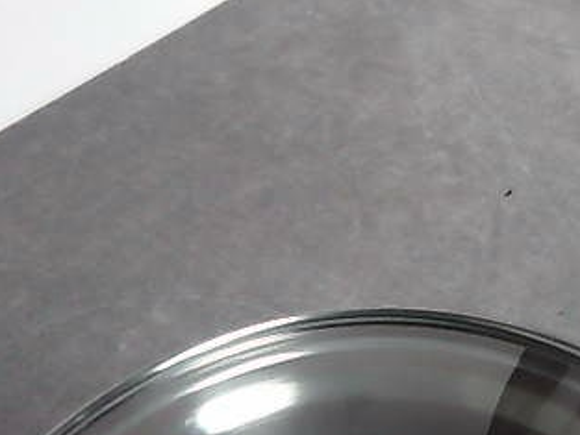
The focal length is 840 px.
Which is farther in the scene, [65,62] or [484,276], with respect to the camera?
[65,62]

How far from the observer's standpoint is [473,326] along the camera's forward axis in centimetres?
18.8

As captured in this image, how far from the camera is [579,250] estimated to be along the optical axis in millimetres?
406

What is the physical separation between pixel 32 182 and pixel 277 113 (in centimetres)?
14.7

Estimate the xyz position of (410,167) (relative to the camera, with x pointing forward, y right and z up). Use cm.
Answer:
(47.0, 6.7, 2.8)

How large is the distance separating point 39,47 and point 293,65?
156 mm

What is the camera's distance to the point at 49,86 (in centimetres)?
55.2

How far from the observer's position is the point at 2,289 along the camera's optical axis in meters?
0.424

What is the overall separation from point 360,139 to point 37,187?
0.184m

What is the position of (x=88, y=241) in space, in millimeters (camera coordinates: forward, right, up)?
(447, -104, -13)

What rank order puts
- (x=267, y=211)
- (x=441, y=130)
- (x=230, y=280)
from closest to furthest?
1. (x=230, y=280)
2. (x=267, y=211)
3. (x=441, y=130)

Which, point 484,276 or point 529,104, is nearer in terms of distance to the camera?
point 484,276

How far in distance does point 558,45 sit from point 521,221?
0.599ft

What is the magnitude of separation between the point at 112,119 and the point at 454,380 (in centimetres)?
38.8

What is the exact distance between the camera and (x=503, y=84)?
52.6cm

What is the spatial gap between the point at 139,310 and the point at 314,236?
9.5 cm

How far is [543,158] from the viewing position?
18.29 inches

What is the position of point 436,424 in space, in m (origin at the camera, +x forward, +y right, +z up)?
(0.184, 0.033, -0.047)

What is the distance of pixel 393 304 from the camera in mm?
392

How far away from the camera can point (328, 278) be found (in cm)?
41.0

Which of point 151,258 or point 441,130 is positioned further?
point 441,130

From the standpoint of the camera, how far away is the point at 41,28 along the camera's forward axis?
21.10 inches

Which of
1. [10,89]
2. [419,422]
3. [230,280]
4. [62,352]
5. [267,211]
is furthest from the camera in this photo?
[10,89]
